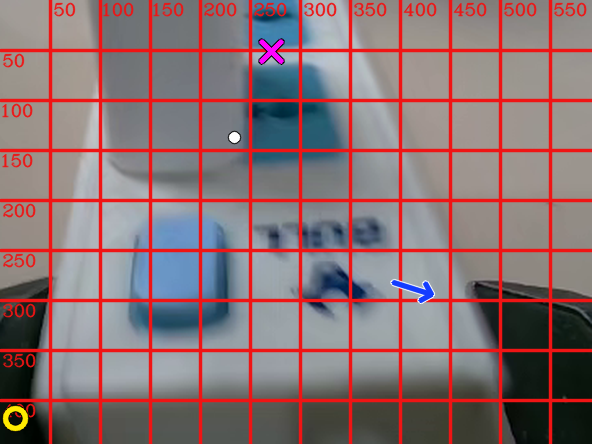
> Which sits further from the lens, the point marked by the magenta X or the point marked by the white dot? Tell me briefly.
The point marked by the magenta X is further.
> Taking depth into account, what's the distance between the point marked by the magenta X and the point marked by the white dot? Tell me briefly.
Estimated: 0.041 m.
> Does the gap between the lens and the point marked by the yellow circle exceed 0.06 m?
yes
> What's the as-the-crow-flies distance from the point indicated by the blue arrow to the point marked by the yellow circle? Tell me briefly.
0.055 m or so.
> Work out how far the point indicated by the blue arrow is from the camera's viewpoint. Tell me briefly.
That's 0.087 m.
